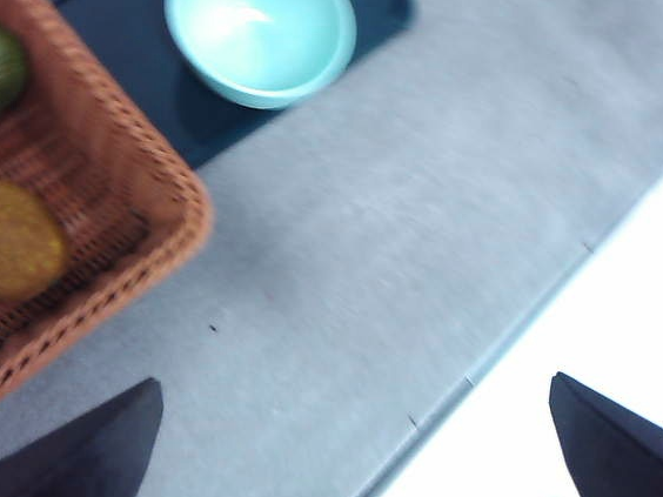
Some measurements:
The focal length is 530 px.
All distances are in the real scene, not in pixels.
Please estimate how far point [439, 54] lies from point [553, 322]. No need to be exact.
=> 25 centimeters
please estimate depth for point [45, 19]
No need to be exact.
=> 33 centimeters
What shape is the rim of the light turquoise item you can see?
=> Round
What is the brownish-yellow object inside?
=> A woven brown basket
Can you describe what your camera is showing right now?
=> I see a grey surface with part of a woven brown basket holding a brownish-yellow object and a green one, a light turquoise bowl on a dark flat tray, and my dark gripper fingers at the bottom corners.
